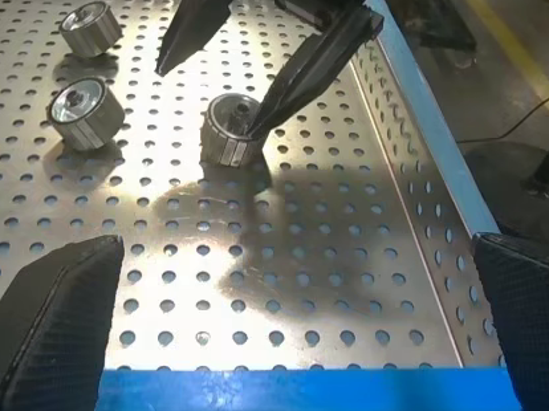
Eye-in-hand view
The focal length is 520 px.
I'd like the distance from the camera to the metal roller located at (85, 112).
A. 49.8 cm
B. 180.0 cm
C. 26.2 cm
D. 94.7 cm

C. 26.2 cm

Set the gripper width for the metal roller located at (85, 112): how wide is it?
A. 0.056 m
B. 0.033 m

B. 0.033 m

